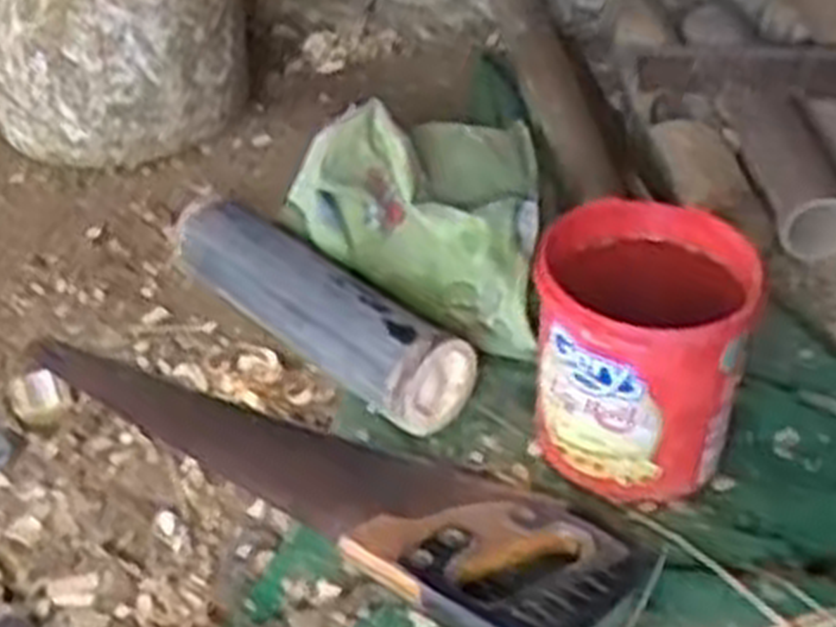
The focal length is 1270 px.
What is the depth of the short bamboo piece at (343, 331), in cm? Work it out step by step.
Edge pixels: (175, 225), (465, 405)
Actual size ≈ 26.9 cm
Size in the image = √((465 − 175)² + (405 − 225)²) = 341 px
Depth = focal length × actual size ÷ size in the image = 1270 × 26.9 ÷ 341 = 100.2 cm
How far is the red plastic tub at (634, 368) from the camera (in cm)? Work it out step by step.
Edge pixels: (651, 202), (653, 504)
Actual size ≈ 20.6 cm
Size in the image = √((653 − 651)² + (504 − 202)²) = 302 px
Depth = focal length × actual size ÷ size in the image = 1270 × 20.6 ÷ 302 = 86.6 cm
